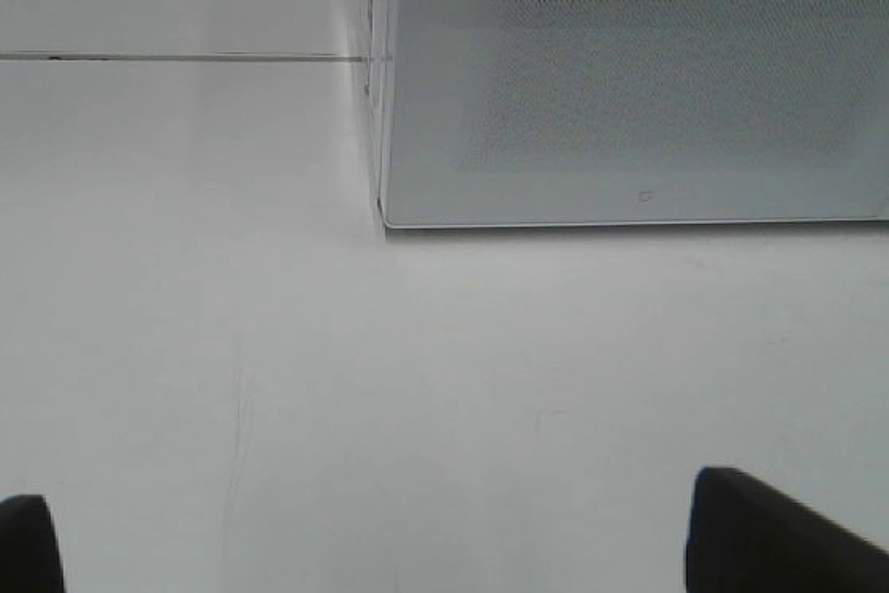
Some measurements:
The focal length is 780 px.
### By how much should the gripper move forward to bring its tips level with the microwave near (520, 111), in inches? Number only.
15

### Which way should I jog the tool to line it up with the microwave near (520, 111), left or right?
right

